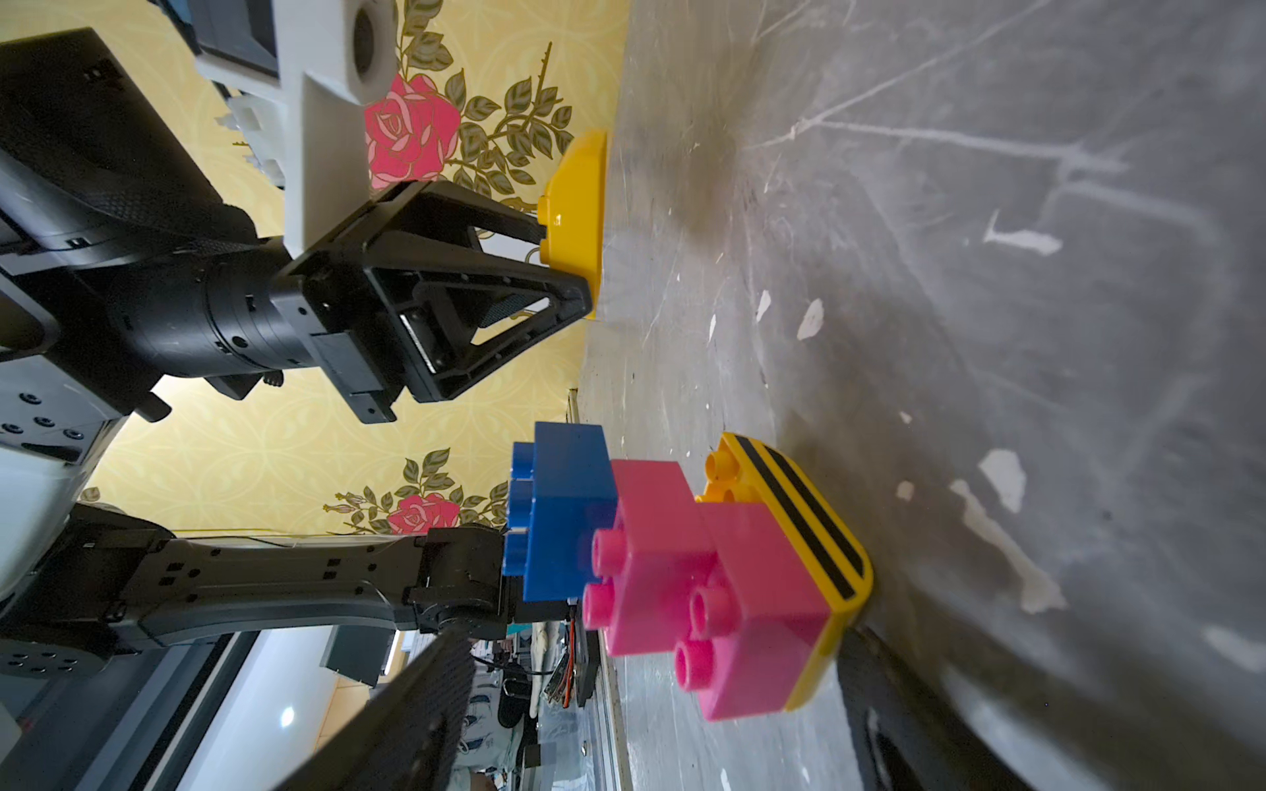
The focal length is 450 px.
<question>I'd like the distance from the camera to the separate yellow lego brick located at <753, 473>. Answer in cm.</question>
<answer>11</answer>
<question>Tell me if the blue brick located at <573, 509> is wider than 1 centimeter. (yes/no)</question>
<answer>Yes.</answer>
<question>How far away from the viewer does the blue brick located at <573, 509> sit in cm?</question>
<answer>10</answer>
